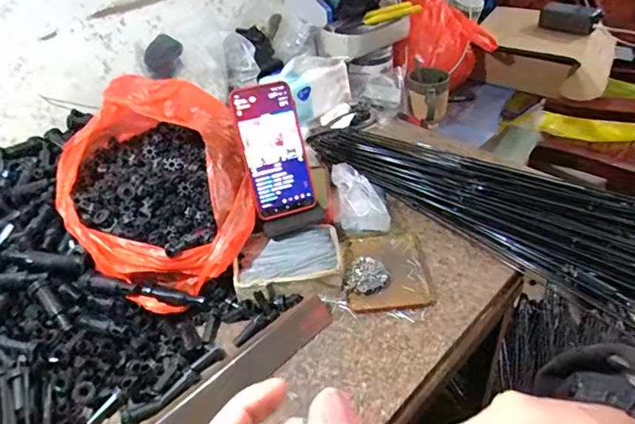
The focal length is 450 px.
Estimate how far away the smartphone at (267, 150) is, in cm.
56.1
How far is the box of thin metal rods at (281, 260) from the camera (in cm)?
55.0
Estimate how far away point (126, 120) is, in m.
0.48
